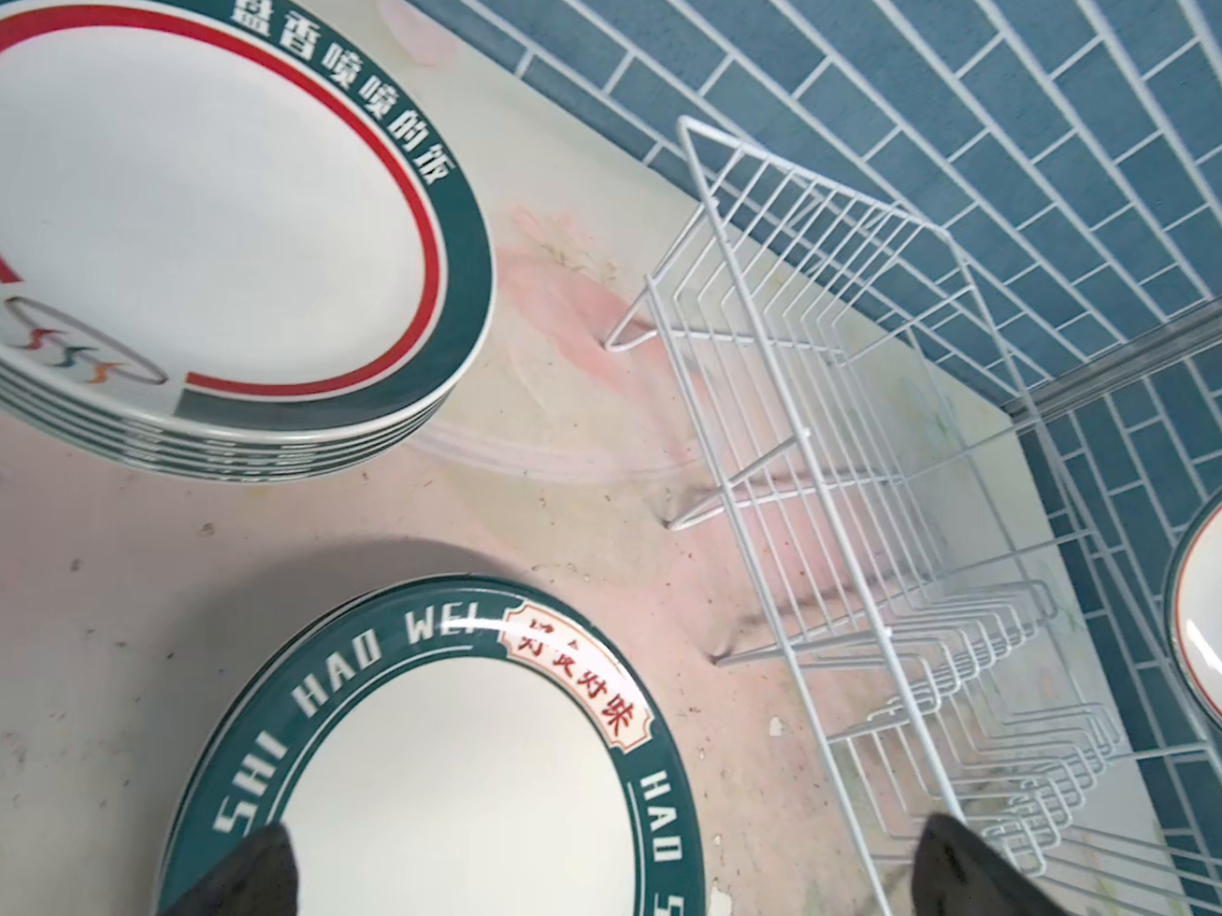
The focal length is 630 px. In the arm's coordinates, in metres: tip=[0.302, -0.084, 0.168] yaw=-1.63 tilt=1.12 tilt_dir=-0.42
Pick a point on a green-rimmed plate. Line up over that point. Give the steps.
Green-rimmed plate: pixel (142, 179)
Spot straight below the gripper: (305, 868)
Error right in the picture ≈ -0.109 m
Error up in the picture ≈ 0.203 m
Picture right, in the arm's axes = (cos(yaw), sin(yaw)) = (cos(-1.63), sin(-1.63)) = (-0.059, -0.998)
Picture up, in the arm's axes = (-sin(yaw), cos(yaw)) = (0.998, -0.059)
Move = error right · picture right + error up · picture up = -0.109 · (-0.059, -0.998) + 0.203 · (0.998, -0.059) = (0.209, 0.097) m
New position = tip + move = (0.302, -0.084) + (0.209, 0.097) = (0.511, 0.013) m
Length of the move = √(0.209² + 0.097²) = 0.230 m
Lined up to begin with (within 0.02 m)? 0.230 ≥ 0.02, so no
